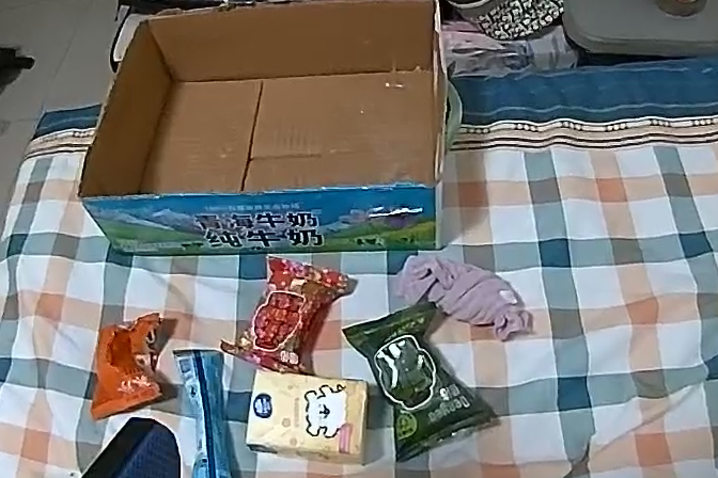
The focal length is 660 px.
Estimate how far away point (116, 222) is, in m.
0.546
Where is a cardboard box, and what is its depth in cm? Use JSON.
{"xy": [277, 124], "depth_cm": 69.0}
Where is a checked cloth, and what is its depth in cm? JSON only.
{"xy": [716, 249], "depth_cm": 60.5}
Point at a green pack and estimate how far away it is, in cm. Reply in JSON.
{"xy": [432, 408], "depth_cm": 50.1}
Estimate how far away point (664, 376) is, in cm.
54.4
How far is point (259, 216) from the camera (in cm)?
55.0
